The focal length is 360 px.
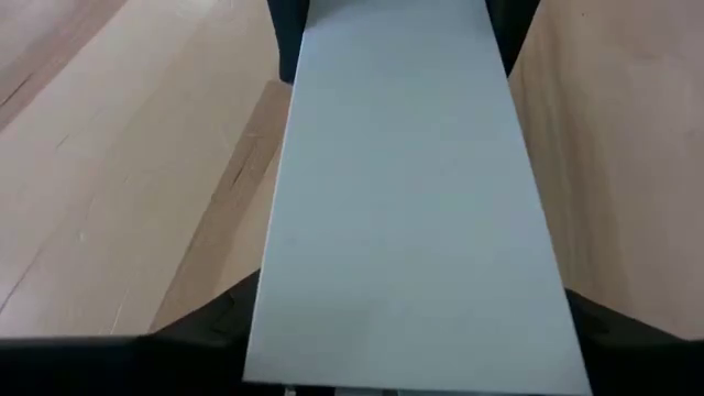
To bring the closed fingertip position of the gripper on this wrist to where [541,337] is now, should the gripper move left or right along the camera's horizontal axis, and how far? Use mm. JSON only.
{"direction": "right", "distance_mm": 21}

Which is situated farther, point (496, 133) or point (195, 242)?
point (195, 242)

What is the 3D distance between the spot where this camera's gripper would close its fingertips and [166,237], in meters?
0.09

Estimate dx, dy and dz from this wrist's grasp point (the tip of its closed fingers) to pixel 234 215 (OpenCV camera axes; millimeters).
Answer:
(-60, -13, 39)

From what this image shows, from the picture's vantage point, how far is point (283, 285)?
0.06 meters

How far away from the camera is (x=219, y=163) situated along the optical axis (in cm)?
15.9

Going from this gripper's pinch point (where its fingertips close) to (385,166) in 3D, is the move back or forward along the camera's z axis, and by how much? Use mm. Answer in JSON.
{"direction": "back", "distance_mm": 28}

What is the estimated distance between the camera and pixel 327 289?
0.07 metres

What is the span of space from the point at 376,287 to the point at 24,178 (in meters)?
0.17

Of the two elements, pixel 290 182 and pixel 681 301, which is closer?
pixel 290 182

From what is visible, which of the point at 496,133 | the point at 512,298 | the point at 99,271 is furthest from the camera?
the point at 99,271

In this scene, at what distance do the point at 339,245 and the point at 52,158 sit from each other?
0.529 feet

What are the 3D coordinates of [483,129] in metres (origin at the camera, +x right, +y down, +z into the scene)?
(0.031, -0.017, 0.086)

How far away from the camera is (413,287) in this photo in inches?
2.60

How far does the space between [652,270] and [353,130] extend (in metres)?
0.14

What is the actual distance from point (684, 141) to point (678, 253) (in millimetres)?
57

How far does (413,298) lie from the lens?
6.5cm

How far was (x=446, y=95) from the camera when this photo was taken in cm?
9.2

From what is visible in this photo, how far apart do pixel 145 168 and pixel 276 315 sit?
0.13m

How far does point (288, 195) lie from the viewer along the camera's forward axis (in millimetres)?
75

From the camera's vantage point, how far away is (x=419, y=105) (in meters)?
0.09

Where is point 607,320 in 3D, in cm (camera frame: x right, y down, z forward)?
(4.5, 2.1, 6.3)

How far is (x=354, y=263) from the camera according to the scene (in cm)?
6.8

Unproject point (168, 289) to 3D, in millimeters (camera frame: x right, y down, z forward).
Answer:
(-70, 33, 133)

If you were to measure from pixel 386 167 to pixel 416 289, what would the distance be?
0.03 m

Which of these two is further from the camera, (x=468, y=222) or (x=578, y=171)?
(x=578, y=171)

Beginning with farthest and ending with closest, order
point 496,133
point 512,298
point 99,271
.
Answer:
1. point 99,271
2. point 496,133
3. point 512,298
